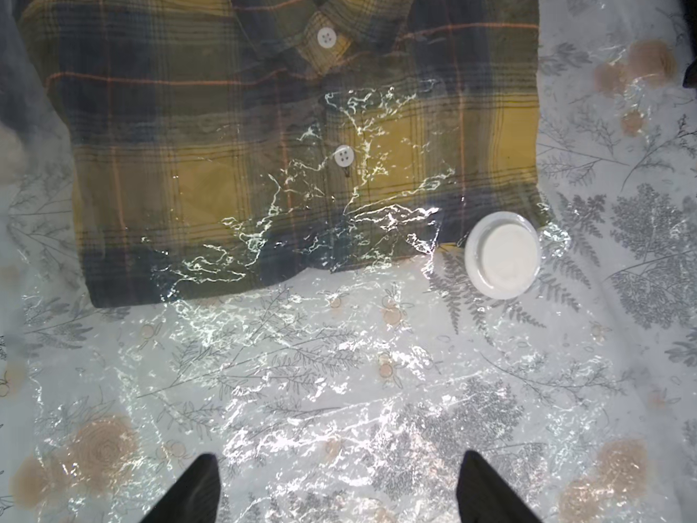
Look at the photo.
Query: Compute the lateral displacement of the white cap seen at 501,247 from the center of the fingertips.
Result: 10.6cm right.
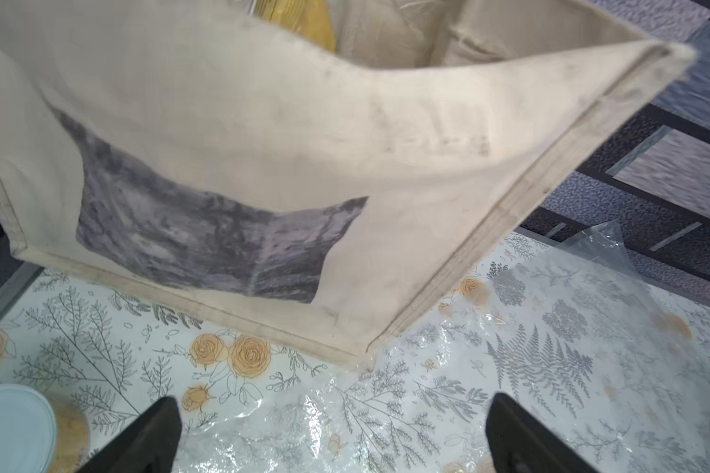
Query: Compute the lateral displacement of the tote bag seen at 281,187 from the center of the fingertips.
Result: 1.5cm left.
